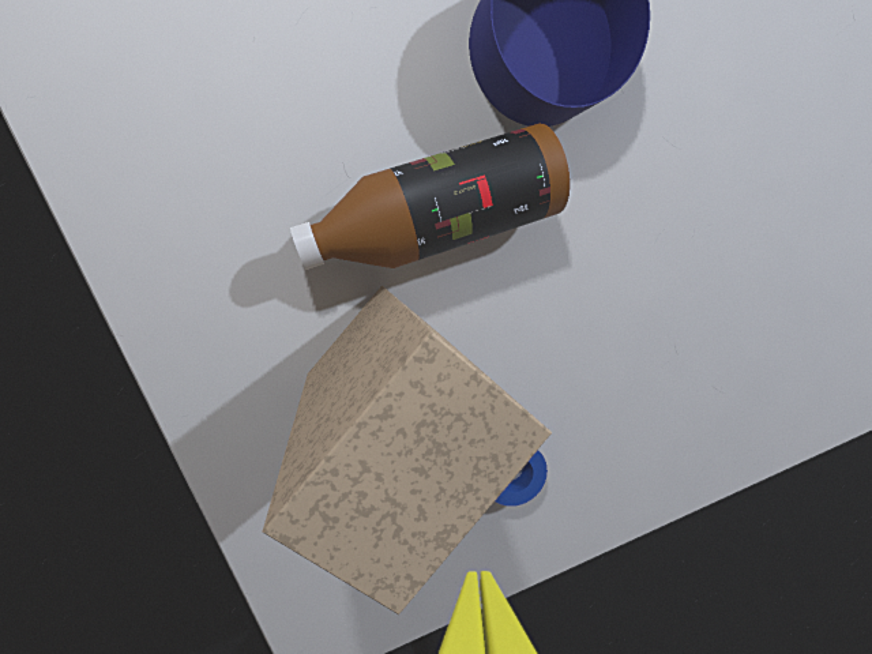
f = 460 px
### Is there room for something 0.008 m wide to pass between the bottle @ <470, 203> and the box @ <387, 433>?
yes

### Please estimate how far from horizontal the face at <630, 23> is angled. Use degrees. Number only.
90

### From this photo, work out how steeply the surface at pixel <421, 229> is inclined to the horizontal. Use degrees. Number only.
23

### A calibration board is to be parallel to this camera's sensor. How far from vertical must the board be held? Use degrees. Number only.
75

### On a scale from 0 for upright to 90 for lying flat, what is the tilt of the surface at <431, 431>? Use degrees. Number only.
90

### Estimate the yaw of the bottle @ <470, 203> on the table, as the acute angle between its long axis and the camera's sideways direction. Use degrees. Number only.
18

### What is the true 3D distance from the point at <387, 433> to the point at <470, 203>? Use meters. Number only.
0.187

